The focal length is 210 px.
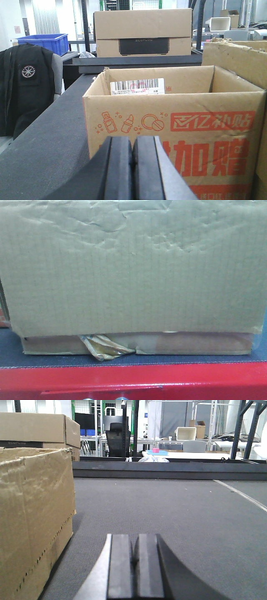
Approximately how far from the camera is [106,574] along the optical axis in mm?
82

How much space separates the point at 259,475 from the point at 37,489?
1.190 metres

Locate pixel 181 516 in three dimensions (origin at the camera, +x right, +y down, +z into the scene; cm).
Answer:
(13.3, 6.5, 58.5)

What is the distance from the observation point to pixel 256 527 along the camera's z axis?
53.1cm

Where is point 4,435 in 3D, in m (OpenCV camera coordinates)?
(-0.746, -0.339, 1.196)

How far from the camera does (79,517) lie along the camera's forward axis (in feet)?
1.883

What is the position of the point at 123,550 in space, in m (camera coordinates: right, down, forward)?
(-0.005, 0.026, 0.095)

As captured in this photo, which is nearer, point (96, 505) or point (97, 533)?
point (97, 533)

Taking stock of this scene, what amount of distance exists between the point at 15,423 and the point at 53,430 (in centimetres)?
27.8

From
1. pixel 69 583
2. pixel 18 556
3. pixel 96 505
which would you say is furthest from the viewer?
pixel 96 505

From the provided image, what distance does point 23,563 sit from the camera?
0.233 m

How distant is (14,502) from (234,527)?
0.497 meters

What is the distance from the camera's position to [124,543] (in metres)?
0.100

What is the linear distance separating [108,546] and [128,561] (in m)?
0.015

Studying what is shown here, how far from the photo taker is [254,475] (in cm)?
111.0

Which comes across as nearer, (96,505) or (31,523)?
(31,523)

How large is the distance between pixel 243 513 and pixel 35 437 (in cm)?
123.5

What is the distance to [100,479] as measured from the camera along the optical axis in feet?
3.527

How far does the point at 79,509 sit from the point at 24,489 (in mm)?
439

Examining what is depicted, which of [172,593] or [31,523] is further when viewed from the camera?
[31,523]

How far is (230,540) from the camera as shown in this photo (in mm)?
466

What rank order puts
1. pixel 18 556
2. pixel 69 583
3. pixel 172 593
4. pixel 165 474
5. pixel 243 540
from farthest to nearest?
pixel 165 474 → pixel 243 540 → pixel 69 583 → pixel 18 556 → pixel 172 593

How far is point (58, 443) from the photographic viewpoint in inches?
51.26
